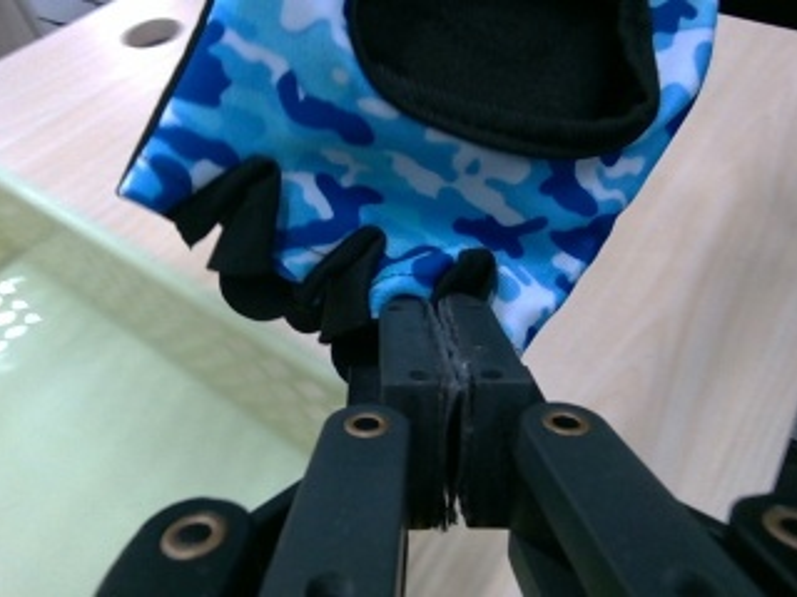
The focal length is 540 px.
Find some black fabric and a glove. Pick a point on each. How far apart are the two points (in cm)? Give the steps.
Black fabric: pixel (526, 73), depth ≈ 12.0 cm
Glove: pixel (412, 143), depth ≈ 11.8 cm
Gap across the image ≈ 3.0 cm
Depth gap = 12.0 − 11.8 = 0.2 cm
Straight-line distance = √(gap across the image² + depth gap²) = √(3.0² + 0.2²) = 3.0 cm
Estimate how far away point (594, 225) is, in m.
0.133
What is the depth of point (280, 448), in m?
0.227
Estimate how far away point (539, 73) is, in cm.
12.1
